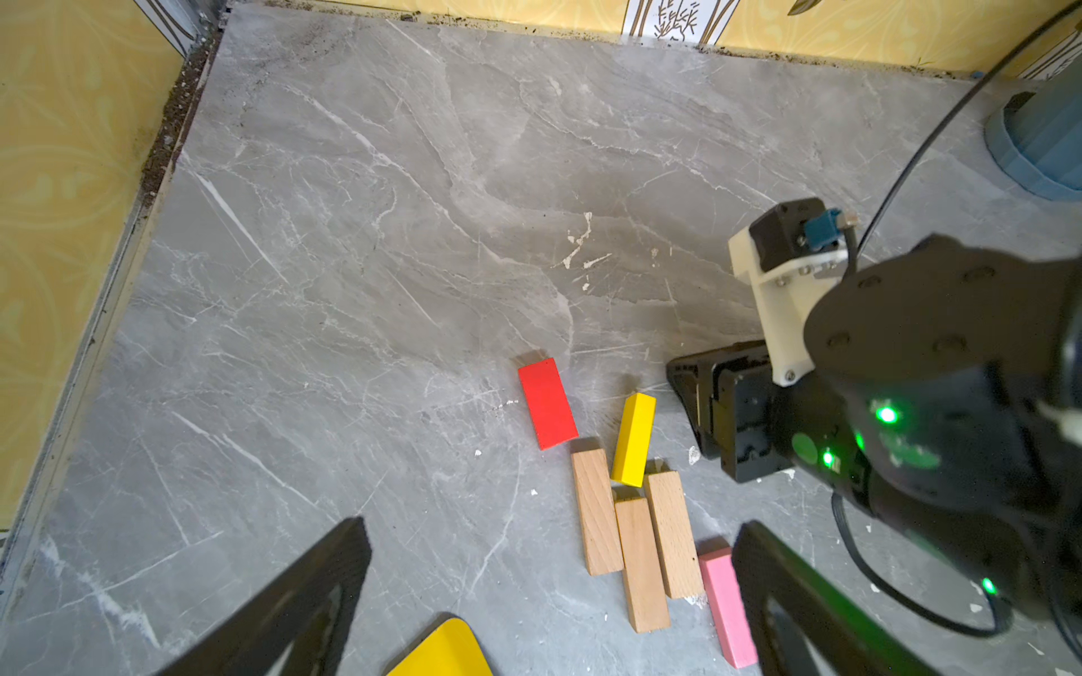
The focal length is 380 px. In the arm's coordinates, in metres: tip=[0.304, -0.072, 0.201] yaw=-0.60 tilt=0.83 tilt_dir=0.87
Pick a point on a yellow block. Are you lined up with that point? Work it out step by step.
Yellow block: at (634, 437)
Where the gripper would land, going straight down: (516, 497)
Gap right in the image ~ 0.084 m
Gap up in the image ~ 0.038 m
Image right, in the arm's axes = (cos(yaw), sin(yaw)) = (cos(-0.60), sin(-0.60)) = (0.825, -0.565)
Image up, in the arm's axes = (-sin(yaw), cos(yaw)) = (0.565, 0.825)
Move = gap right * image right + gap up * image up = 0.084 * (0.825, -0.565) + 0.038 * (0.565, 0.825) = (0.091, -0.016) m
Goal = tip + move = (0.304, -0.072) + (0.091, -0.016) = (0.395, -0.088) m
Distance to move = sqrt(0.091**2 + (-0.016)**2) = 0.092 m
Lined up (within 0.02 m)? 0.092 >= 0.02, so no
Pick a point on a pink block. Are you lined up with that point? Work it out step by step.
Pink block: at (725, 609)
Where the gripper would land, going straight down: (516, 497)
Gap right in the image ~ 0.142 m
Gap up in the image ~ -0.066 m
Image right, in the arm's axes = (cos(yaw), sin(yaw)) = (cos(-0.60), sin(-0.60)) = (0.825, -0.565)
Image up, in the arm's axes = (-sin(yaw), cos(yaw)) = (0.565, 0.825)
Move = gap right * image right + gap up * image up = 0.142 * (0.825, -0.565) + (-0.066) * (0.565, 0.825) = (0.080, -0.135) m
Goal = tip + move = (0.304, -0.072) + (0.080, -0.135) = (0.384, -0.207) m
Distance to move = sqrt(0.080**2 + (-0.135)**2) = 0.157 m
Lined up (within 0.02 m)? 0.157 >= 0.02, so no
